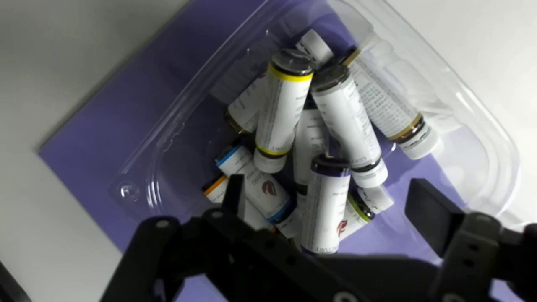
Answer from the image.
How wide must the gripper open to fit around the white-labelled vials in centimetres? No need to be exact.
about 2 cm
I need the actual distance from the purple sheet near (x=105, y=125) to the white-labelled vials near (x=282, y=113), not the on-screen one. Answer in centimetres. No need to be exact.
about 16 cm
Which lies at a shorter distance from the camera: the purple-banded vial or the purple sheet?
the purple-banded vial
